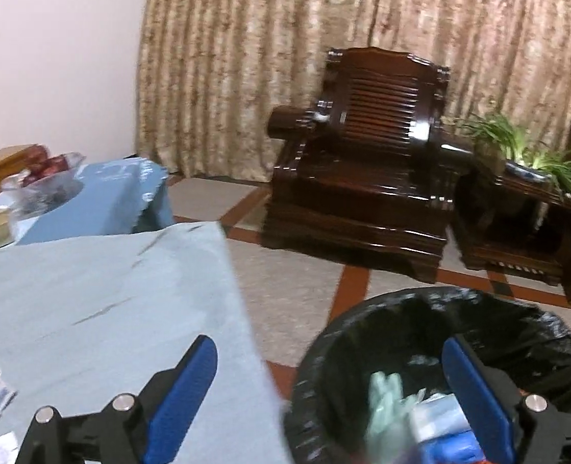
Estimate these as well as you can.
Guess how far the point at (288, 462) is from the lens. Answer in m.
0.186m
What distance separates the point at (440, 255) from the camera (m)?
1.196m
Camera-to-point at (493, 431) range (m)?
0.054m
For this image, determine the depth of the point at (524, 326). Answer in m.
0.294m
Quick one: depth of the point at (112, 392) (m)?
0.247m
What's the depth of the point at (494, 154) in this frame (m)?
1.365m
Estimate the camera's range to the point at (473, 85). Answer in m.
1.474m
